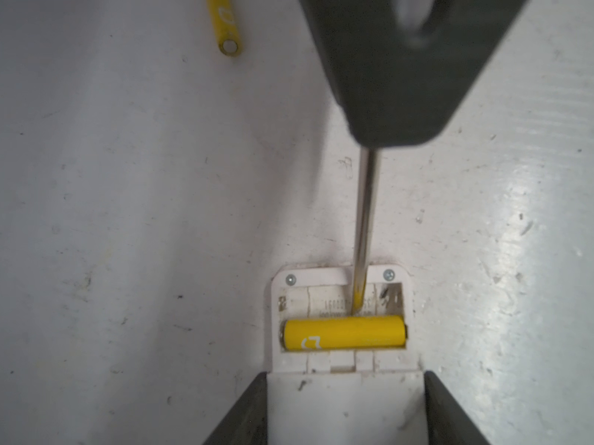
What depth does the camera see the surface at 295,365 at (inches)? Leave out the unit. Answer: 3.4
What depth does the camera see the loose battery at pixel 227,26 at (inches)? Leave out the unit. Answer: 4.7
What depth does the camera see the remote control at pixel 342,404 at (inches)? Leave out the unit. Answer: 3.1
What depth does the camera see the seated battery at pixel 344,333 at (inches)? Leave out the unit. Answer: 3.3
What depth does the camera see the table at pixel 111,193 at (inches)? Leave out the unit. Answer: 5.4
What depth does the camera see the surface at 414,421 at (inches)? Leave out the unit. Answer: 2.9
